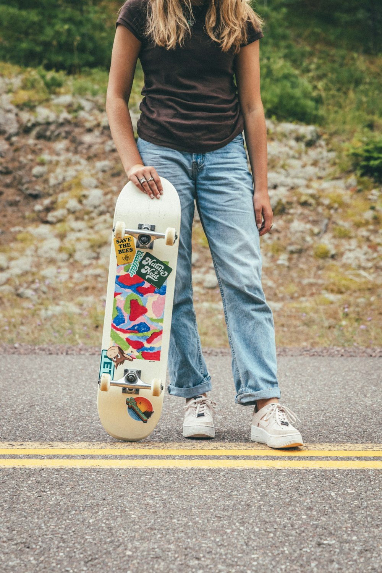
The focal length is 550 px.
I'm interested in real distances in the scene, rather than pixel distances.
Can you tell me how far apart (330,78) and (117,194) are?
4.66 m

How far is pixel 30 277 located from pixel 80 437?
195 inches

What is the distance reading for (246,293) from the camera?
2162 mm

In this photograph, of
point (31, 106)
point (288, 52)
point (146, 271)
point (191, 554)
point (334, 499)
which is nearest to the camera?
point (191, 554)

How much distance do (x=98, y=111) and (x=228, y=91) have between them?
6691mm

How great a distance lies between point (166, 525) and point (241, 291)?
97 centimetres

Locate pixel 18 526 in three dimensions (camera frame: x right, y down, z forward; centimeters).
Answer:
(-46, 64, 147)

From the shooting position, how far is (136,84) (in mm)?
8945

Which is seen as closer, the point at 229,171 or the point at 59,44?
the point at 229,171

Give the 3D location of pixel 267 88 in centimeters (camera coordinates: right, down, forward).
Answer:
(122, -315, 875)

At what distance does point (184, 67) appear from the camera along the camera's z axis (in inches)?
84.6

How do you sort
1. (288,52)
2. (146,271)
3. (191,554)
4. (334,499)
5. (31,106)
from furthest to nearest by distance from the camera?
1. (288,52)
2. (31,106)
3. (146,271)
4. (334,499)
5. (191,554)

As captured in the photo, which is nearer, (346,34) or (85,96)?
(85,96)

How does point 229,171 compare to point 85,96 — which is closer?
point 229,171

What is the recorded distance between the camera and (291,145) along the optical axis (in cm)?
826

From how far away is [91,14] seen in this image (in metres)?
9.28

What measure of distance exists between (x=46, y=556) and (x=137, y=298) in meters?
1.01

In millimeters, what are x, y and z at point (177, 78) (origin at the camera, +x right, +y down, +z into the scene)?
(-53, -818, 2154)

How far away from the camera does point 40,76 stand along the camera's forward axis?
857 cm

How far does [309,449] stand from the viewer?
6.73 feet

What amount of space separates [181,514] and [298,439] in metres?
0.64

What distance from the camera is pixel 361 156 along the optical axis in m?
7.91

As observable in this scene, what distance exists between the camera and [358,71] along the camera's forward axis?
9.91 metres
